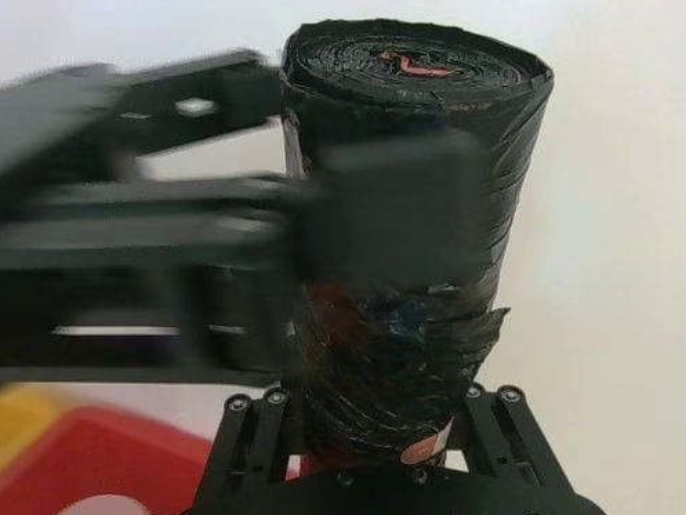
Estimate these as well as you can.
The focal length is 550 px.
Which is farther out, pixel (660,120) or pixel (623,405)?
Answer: Pixel (623,405)
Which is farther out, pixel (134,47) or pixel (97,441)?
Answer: Pixel (97,441)
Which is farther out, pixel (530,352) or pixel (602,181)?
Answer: Pixel (530,352)
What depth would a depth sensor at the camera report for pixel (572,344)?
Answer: 255 mm
